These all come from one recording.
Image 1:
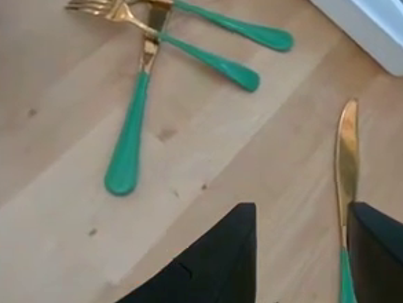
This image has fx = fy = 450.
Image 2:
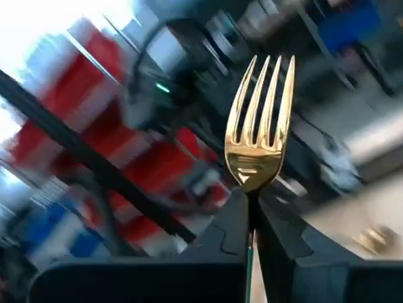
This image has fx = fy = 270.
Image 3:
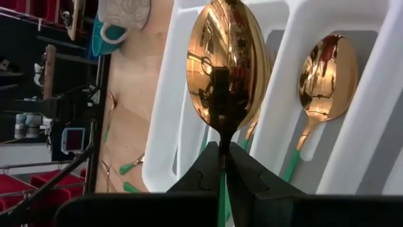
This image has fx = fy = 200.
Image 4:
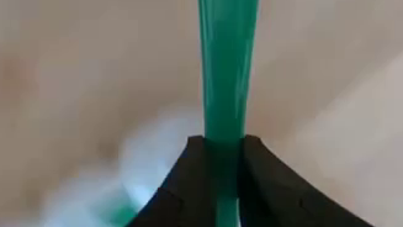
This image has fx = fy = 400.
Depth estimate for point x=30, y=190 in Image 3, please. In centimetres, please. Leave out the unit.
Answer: 143.8
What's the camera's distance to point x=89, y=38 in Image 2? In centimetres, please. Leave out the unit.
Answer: 158.9
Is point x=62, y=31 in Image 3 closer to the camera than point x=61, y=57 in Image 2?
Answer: nope
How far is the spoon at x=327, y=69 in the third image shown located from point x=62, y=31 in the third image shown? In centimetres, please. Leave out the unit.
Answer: 402.4
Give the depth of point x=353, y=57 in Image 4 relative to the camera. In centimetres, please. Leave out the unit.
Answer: 19.6
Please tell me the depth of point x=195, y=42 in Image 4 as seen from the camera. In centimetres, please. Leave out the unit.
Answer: 17.8
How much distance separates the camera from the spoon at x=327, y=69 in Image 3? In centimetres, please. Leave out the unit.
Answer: 14.1
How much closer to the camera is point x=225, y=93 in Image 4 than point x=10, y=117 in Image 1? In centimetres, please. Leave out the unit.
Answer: 23.3
